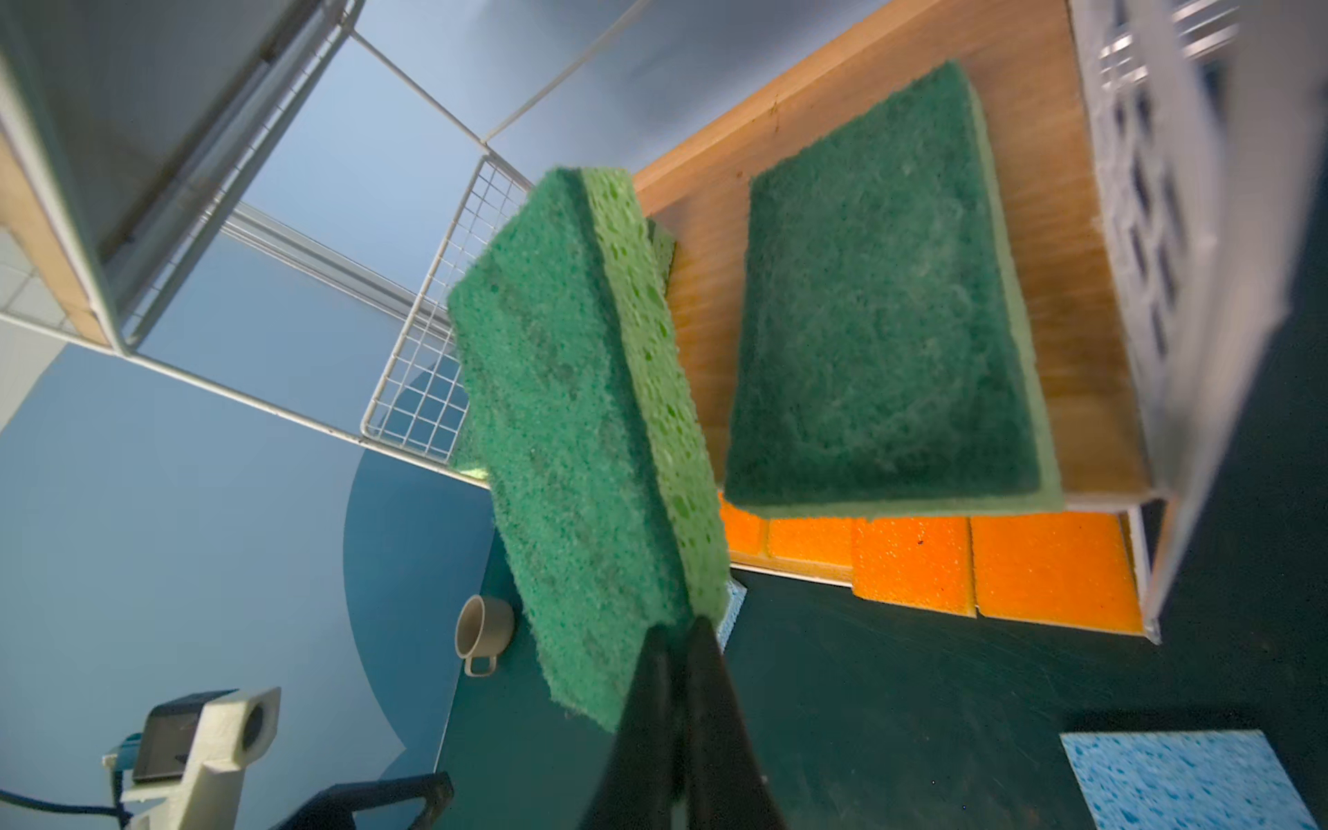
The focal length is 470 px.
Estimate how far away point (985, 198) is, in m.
0.112
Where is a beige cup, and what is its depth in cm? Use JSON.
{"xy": [486, 620], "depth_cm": 58.7}
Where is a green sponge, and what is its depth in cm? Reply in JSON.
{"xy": [887, 402], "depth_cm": 11.3}
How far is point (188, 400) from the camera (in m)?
0.558
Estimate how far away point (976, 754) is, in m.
0.275
